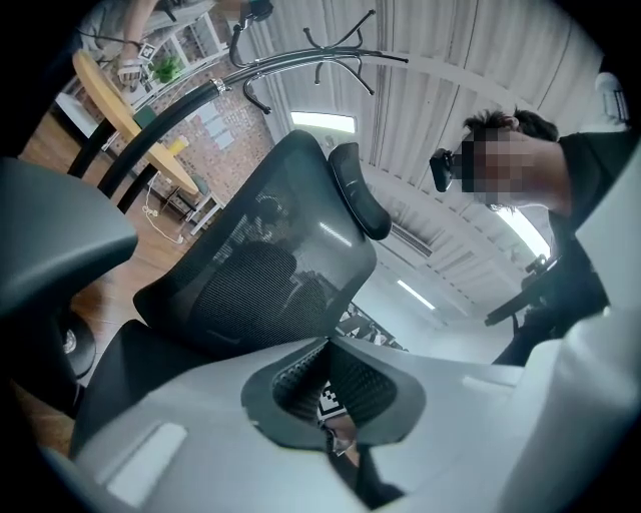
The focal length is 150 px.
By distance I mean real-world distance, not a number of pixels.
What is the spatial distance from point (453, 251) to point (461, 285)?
96.3 centimetres

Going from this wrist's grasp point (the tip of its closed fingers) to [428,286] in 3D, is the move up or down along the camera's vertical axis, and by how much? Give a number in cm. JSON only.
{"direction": "down", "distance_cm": 60.2}

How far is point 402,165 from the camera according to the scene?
182.4cm

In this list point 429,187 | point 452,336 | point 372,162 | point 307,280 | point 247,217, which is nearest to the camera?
point 247,217

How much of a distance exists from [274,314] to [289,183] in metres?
0.276

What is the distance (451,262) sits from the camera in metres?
2.367

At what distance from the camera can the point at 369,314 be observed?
3955mm

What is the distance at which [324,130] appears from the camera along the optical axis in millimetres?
1696

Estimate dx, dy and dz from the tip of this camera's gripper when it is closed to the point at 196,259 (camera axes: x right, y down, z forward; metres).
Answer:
(-0.199, -0.051, 0.079)

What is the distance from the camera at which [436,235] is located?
2259 millimetres

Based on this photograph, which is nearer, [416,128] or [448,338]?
[416,128]

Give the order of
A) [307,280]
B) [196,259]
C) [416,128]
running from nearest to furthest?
1. [196,259]
2. [307,280]
3. [416,128]

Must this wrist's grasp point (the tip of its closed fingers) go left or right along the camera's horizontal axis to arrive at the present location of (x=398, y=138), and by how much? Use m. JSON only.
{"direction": "right", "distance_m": 0.959}

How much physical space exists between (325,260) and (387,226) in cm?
28.3

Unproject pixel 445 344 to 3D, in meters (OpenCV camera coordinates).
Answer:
(2.930, 2.091, 2.761)

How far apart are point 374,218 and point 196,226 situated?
2.656m

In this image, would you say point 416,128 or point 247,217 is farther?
point 416,128

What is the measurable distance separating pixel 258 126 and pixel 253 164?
2.371 ft

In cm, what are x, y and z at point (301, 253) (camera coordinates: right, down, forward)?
(-4.9, -0.8, 33.5)

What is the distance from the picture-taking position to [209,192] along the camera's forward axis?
2.078 metres

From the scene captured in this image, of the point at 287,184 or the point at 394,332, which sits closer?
the point at 287,184

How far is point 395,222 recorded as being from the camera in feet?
9.203

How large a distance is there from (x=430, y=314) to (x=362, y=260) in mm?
4319

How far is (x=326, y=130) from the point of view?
1.663 m

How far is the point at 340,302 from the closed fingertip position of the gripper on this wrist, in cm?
36.2

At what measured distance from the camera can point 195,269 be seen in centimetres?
18.9

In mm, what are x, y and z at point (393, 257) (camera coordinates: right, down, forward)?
(1585, -16, 3269)
